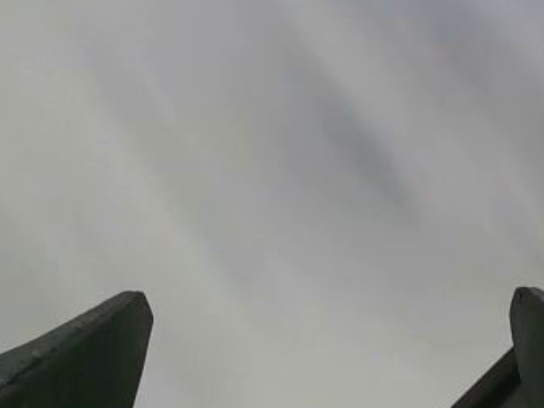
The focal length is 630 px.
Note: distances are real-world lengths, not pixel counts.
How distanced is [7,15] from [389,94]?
11.33 inches

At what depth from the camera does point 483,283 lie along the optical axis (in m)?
0.49

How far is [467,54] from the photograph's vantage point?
556 mm

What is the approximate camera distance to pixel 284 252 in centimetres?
45.6

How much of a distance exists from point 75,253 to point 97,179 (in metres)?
0.05

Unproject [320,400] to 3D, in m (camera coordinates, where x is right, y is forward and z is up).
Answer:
(0.034, 0.432, -0.137)

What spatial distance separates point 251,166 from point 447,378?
217 millimetres

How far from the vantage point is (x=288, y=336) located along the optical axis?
0.44 m

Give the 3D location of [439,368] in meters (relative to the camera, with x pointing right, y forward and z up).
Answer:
(0.127, 0.463, -0.125)

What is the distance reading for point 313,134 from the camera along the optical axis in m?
0.49

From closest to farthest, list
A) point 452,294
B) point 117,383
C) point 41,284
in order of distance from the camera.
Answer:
point 117,383 < point 41,284 < point 452,294

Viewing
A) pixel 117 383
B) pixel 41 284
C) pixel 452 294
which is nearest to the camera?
pixel 117 383

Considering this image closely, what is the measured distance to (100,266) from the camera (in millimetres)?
419

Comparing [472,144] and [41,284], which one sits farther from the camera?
[472,144]

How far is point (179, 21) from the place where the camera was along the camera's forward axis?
1.594 feet

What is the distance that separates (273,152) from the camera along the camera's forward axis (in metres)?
0.48

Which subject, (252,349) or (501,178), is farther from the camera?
(501,178)

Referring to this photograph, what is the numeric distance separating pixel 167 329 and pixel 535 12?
456 millimetres

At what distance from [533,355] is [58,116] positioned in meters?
0.38

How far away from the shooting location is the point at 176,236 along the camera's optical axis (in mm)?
438

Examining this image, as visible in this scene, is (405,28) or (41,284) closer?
(41,284)

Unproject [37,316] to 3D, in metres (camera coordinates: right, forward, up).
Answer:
(-0.143, 0.401, -0.070)

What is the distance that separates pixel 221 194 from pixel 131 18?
5.74 inches
